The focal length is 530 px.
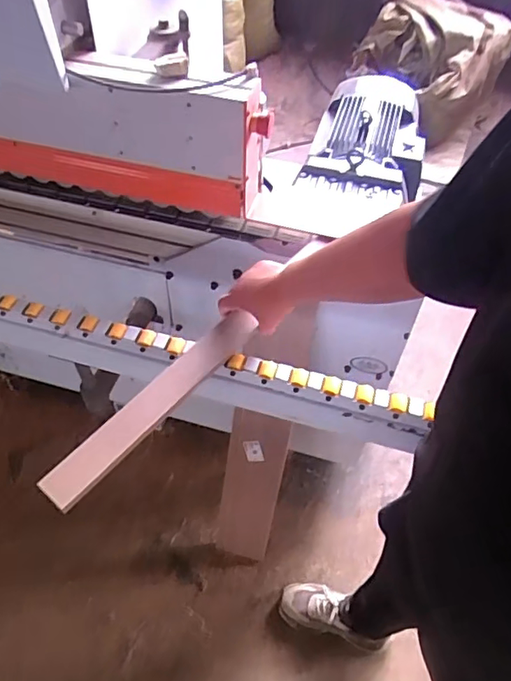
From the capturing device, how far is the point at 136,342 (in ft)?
2.78

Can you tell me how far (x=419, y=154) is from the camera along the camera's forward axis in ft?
4.21

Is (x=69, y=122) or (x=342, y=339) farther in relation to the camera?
(x=342, y=339)

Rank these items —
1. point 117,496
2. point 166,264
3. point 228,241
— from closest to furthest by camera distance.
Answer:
point 228,241 < point 166,264 < point 117,496

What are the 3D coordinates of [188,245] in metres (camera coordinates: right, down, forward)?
(-0.138, -0.194, 1.079)

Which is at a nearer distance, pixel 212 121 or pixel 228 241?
pixel 212 121

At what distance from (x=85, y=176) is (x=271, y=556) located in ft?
3.65

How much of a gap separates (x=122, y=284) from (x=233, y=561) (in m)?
0.83

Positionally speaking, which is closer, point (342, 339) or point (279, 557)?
point (342, 339)

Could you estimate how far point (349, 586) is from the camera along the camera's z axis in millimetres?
1449

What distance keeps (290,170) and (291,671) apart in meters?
1.48

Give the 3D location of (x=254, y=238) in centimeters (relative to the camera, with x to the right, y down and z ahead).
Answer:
(-0.3, -19.5, 100.3)

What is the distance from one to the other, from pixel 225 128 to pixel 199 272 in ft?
1.04

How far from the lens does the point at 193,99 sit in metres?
0.84

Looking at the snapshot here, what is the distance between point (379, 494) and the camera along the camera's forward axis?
1.62 metres

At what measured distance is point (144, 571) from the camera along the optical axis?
5.180 ft

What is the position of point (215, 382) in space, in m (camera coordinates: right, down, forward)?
(-0.063, 0.065, 0.827)

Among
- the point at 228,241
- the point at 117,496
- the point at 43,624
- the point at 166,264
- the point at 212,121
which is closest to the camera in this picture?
the point at 212,121

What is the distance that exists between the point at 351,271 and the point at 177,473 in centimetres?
120.2

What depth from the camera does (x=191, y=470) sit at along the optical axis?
5.494 feet

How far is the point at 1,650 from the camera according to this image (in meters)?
1.30

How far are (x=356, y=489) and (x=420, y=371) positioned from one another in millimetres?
583

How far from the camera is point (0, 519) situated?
1473 mm
